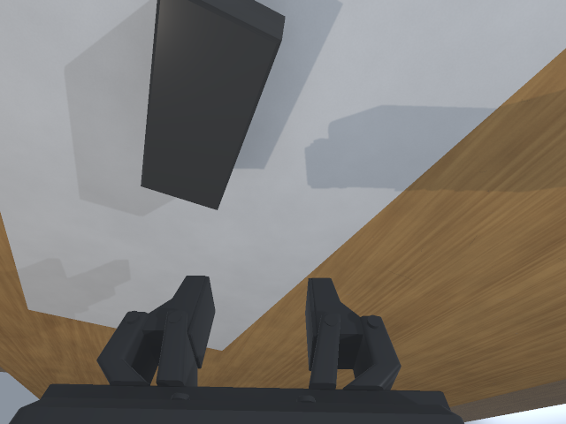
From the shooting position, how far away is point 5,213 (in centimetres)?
22.7

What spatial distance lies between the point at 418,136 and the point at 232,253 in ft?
0.570

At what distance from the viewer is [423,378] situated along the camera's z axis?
0.500 m

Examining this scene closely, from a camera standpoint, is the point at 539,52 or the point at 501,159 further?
the point at 501,159

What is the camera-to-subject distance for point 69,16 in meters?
0.128

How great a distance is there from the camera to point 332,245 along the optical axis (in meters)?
0.240

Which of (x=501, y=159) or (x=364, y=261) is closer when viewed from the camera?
(x=501, y=159)

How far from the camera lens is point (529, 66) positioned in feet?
0.446

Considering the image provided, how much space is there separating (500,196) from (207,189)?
0.197 metres

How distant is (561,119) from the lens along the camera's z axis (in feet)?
0.508

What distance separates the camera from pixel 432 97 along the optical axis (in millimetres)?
148

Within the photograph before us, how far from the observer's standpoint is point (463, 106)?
15.1 centimetres

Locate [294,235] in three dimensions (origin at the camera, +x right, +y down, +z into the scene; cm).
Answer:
(0.9, 1.9, 23.3)

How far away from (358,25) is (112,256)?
270mm

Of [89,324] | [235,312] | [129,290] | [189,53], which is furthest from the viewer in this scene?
[89,324]

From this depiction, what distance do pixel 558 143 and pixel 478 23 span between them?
96 mm

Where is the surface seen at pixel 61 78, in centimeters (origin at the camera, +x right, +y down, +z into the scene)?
(-11.7, -7.1, 14.8)

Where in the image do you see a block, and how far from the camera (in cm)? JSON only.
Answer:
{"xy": [204, 92], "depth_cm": 11.0}
